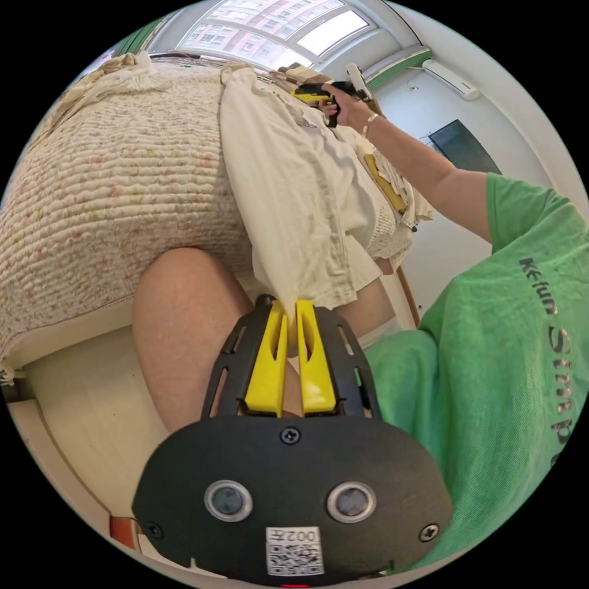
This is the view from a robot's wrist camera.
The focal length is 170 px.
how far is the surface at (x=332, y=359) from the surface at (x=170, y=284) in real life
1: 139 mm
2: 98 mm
1: 139 mm
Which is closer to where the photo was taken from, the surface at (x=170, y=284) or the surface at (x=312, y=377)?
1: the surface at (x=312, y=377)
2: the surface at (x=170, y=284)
1: the surface at (x=312, y=377)
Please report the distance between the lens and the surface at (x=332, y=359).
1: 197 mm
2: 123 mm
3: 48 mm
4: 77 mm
4: 77 mm
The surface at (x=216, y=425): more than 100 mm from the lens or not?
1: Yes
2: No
2: No
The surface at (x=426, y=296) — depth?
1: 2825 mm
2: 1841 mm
2: 1841 mm
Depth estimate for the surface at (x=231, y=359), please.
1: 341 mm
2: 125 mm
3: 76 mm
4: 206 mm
3: 76 mm
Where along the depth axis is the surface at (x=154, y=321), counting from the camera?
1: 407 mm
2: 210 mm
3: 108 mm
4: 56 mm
3: 108 mm
